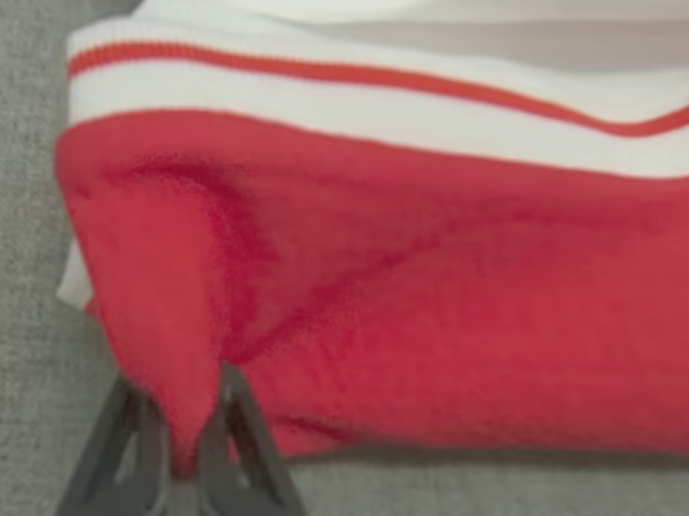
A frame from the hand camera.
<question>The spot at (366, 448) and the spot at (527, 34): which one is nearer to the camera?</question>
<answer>spot at (366, 448)</answer>
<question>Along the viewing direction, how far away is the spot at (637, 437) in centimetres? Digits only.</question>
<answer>12.8</answer>
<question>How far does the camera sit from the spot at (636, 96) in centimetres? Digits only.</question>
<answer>15.9</answer>
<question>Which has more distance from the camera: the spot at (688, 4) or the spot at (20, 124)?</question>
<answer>spot at (688, 4)</answer>
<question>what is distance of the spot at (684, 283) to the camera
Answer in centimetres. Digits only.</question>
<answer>14.0</answer>
